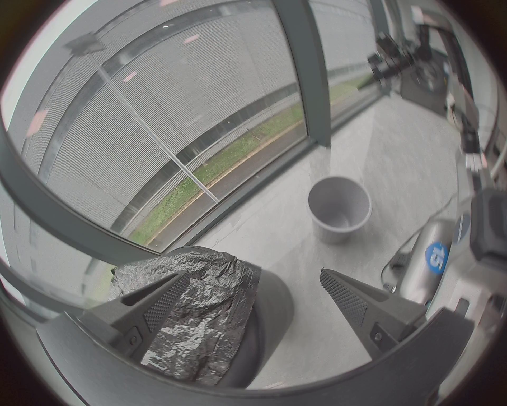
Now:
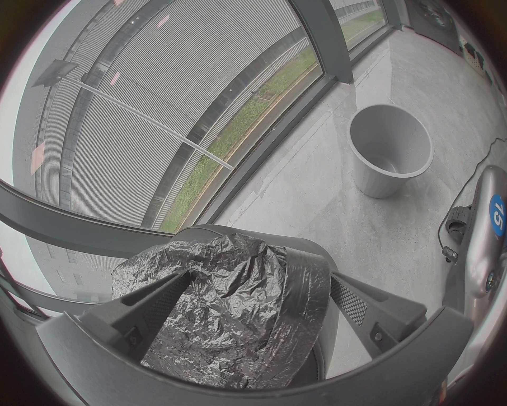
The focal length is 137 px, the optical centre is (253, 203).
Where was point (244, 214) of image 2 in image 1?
[220, 243]
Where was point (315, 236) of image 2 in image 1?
[276, 269]
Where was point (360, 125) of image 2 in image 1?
[317, 192]
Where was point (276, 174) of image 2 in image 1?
[252, 214]
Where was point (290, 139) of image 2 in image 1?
[269, 187]
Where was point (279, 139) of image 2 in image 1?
[260, 186]
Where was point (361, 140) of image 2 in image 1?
[320, 200]
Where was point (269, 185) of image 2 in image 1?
[245, 222]
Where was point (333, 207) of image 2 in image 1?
[293, 248]
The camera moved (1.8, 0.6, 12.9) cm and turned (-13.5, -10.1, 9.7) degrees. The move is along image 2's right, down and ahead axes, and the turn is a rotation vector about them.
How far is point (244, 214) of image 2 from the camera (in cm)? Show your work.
In image 1: (220, 243)
Lens distortion: small
Corrected for the turn = (220, 243) rotated by (13.5, 10.1, -9.7) degrees = (250, 212)
Disparity in x = 250 - 244 = 6 px, too small to triangulate
Depth by eye: about 69.4 cm
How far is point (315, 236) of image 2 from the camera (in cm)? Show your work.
In image 1: (276, 269)
Lens distortion: small
Corrected for the turn = (276, 269) rotated by (13.5, 10.1, -9.7) degrees = (307, 228)
Disparity in x = 307 - 315 = -8 px, too small to triangulate
Depth by eye: about 48.0 cm
